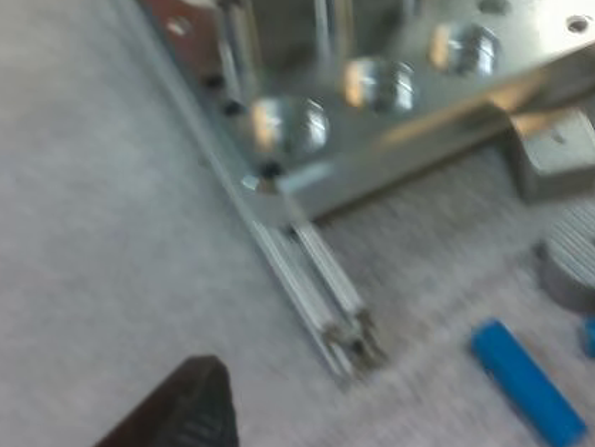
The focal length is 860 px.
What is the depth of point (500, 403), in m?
0.39
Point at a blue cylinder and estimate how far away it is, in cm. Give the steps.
Position in the image: (498, 350)
Endpoints: (478, 328), (574, 442)
Apparent span = √((574 - 478)² + (442 - 328)²) = 149 px
Physical span ≈ 6.4 cm
Depth = focal length · physical span / apparent span = 860 · 6.4 / 149 = 36.9 cm
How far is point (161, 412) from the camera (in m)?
0.09
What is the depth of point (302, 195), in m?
0.41
